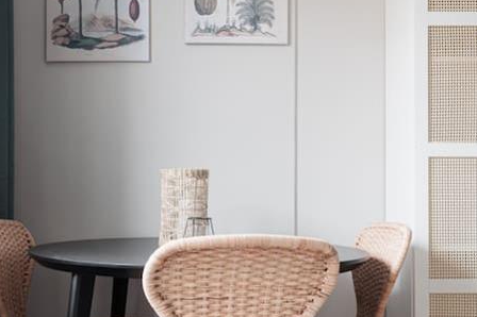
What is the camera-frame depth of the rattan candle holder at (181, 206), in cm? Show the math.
Opposite edges: (182, 168), (181, 238)
True span across the line of sight: about 21.9 cm
Apparent span = sqrt((182 - 181)^2 + (238 - 168)^2) = 70 px
Focal length: about 680 px
Depth = focal length * true span / apparent span = 680 * 21.9 / 70 = 212.7 cm
